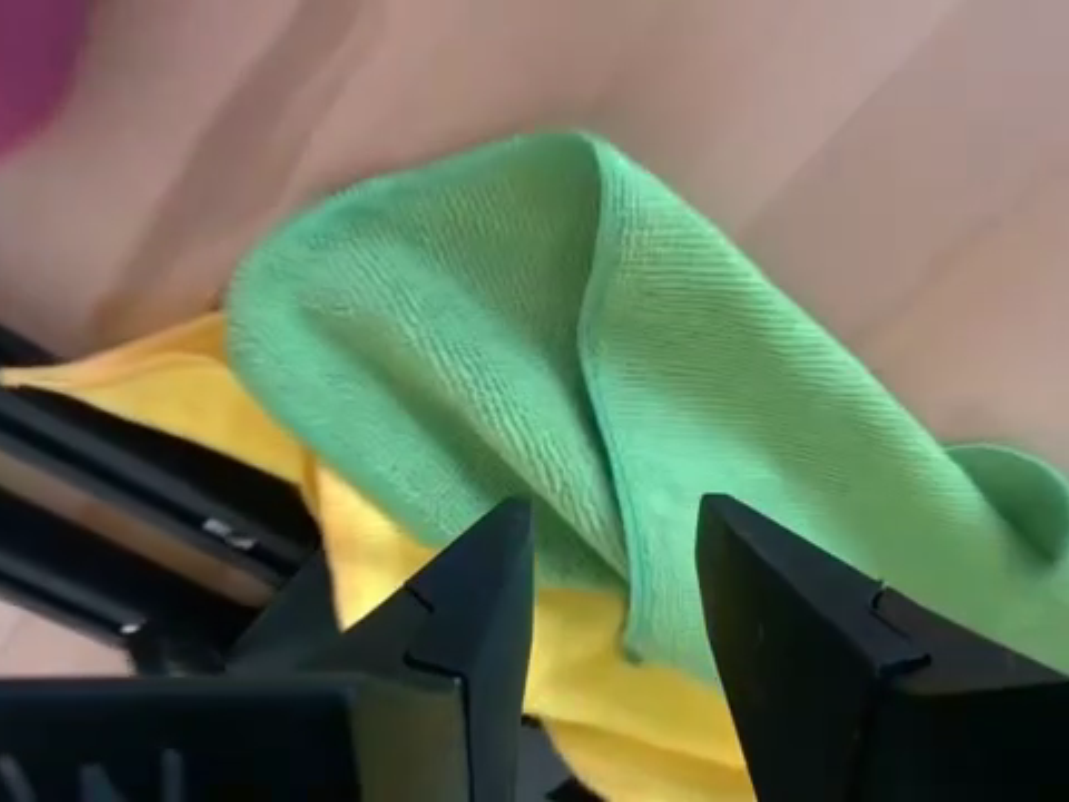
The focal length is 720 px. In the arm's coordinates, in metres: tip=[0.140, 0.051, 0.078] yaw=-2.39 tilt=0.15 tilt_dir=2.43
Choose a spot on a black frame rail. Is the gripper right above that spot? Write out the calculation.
Black frame rail: at (10, 533)
Spot straight below the gripper: (582, 335)
Gap right in the picture ≈ -0.169 m
Gap up in the picture ≈ -0.064 m
Picture right, in the arm's axes = (cos(yaw), sin(yaw)) = (cos(-2.39), sin(-2.39)) = (-0.731, -0.683)
Picture up, in the arm's axes = (-sin(yaw), cos(yaw)) = (0.683, -0.731)
Move = gap right × picture right + gap up × picture up = -0.169 × (-0.731, -0.683) + (-0.064) × (0.683, -0.731) = (0.080, 0.162) m
Goal = tip + move = (0.140, 0.051) + (0.080, 0.162) = (0.220, 0.213) m
Length of the move = √(0.080² + 0.162²) = 0.181 m
Lined up (within 0.02 m)? 0.181 ≥ 0.02, so no
